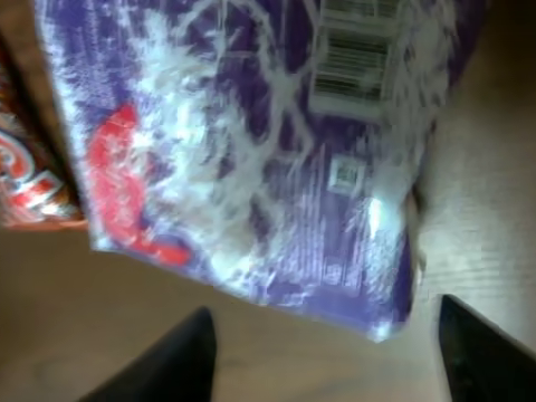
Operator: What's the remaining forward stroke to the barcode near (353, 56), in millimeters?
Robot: 23 mm
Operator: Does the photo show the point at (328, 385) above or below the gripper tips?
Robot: below
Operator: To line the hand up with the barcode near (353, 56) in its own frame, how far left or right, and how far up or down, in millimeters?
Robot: right 9 mm, up 66 mm
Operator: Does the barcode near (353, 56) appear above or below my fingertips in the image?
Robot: above
